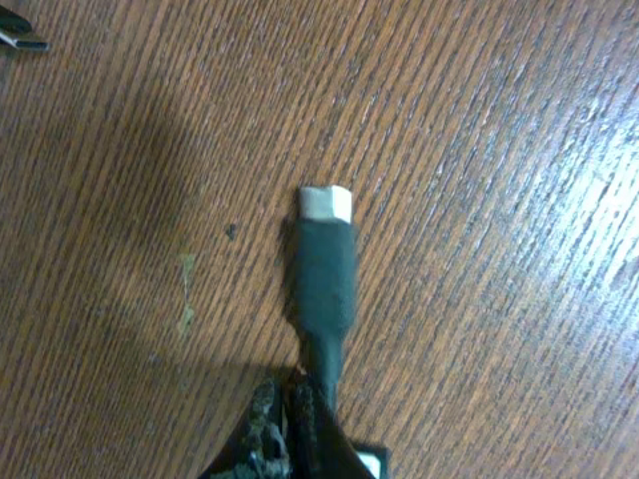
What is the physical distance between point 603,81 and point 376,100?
0.145ft

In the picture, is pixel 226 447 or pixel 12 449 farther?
pixel 12 449

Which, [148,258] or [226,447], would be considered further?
[148,258]

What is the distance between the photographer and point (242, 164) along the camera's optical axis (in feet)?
0.314

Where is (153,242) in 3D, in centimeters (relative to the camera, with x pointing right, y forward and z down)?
(-3.9, 9.9, 0.1)

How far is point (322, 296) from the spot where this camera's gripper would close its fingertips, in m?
0.023

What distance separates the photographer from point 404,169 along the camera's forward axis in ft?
0.305

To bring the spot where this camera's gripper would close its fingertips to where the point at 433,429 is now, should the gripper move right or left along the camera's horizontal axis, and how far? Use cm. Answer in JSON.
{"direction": "right", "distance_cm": 3.1}

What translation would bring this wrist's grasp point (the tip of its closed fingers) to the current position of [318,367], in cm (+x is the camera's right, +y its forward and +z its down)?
(0.6, 0.2, -0.6)

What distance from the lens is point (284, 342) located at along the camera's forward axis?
0.098 m

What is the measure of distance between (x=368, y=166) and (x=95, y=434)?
0.307 feet

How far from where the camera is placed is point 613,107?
0.088 meters

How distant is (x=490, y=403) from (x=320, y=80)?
7.9 cm

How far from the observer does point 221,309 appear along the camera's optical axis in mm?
99

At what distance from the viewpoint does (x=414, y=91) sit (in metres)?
0.091

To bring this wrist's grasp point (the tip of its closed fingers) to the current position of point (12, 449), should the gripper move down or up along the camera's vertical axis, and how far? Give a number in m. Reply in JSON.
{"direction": "down", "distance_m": 0.020}

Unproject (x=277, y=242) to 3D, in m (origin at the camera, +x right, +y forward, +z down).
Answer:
(-0.010, 0.097, 0.001)

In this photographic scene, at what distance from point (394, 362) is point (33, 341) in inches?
3.50

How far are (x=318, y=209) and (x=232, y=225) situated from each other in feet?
0.066

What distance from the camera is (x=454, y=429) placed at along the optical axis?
3.80 inches

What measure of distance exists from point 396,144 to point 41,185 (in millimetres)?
84

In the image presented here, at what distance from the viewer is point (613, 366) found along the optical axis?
93mm

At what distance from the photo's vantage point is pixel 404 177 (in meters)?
0.093

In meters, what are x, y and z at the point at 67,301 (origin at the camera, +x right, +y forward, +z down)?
(-0.062, 0.102, 0.015)

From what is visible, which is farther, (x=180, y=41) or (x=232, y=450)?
(x=180, y=41)
